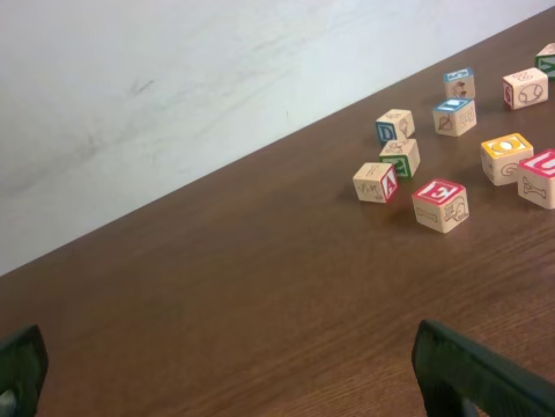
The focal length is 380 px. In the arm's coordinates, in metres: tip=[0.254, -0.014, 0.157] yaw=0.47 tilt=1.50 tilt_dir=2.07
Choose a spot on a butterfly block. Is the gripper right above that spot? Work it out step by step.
Butterfly block: at (550, 174)
Going straight down, the gripper lands: below the image
Gap right in the image ≈ 0.202 m
Gap up in the image ≈ 0.188 m
Image right, in the arm's axes = (cos(yaw), sin(yaw)) = (cos(0.47), sin(0.47)) = (0.892, 0.453)
Image up, in the arm's axes = (-sin(yaw), cos(yaw)) = (-0.453, 0.892)
Move = gap right · image right + gap up · image up = 0.202 · (0.892, 0.453) + 0.188 · (-0.453, 0.892) = (0.095, 0.259) m
Target = tip + move = (0.254, -0.014) + (0.095, 0.259) = (0.349, 0.245) m
Length of the move = √(0.095² + 0.259²) = 0.276 m
Lined up (within 0.02 m)? 0.276 ≥ 0.02, so no
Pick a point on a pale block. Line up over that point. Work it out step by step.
Pale block: at (504, 150)
Going straight down, the gripper lands: below the image
Gap right in the image ≈ 0.198 m
Gap up in the image ≈ 0.237 m
Image right, in the arm's axes = (cos(yaw), sin(yaw)) = (cos(0.47), sin(0.47)) = (0.892, 0.453)
Image up, in the arm's axes = (-sin(yaw), cos(yaw)) = (-0.453, 0.892)
Move = gap right · image right + gap up · image up = 0.198 · (0.892, 0.453) + 0.237 · (-0.453, 0.892) = (0.069, 0.301) m
Target = tip + move = (0.254, -0.014) + (0.069, 0.301) = (0.323, 0.287) m
Length of the move = √(0.069² + 0.301²) = 0.309 m
Lined up before the move (within 0.02 m)? 0.309 ≥ 0.02, so no
